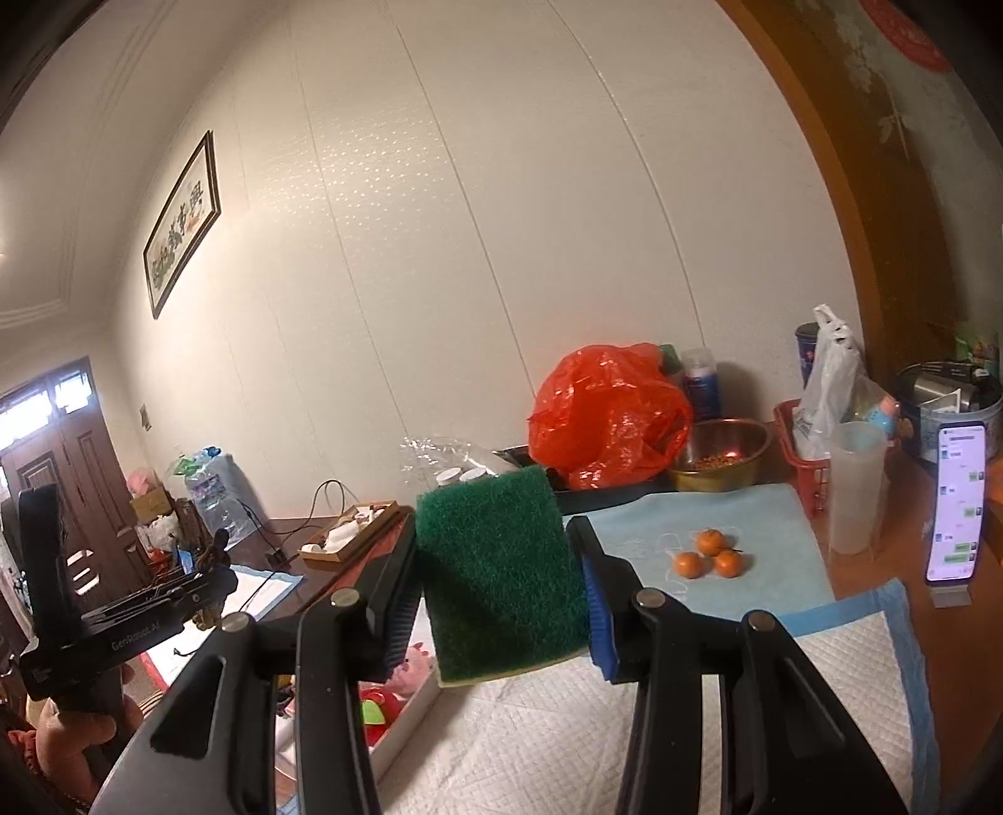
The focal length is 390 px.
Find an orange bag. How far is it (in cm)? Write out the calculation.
Pixel: (607, 422)
Endpoints: (607, 345), (612, 485)
Size in the image = √((612 - 607)² + (485 - 345)²) = 140 px
True size ≈ 21.9 cm
Depth = focal length × true size / size in the image = 390 × 21.9 / 140 = 61.0 cm
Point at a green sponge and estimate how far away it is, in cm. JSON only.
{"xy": [496, 562], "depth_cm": 9.9}
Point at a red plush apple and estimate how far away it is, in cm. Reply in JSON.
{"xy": [381, 708], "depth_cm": 29.3}
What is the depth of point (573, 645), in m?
0.08
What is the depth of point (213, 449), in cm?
150.7
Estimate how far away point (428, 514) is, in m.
0.11
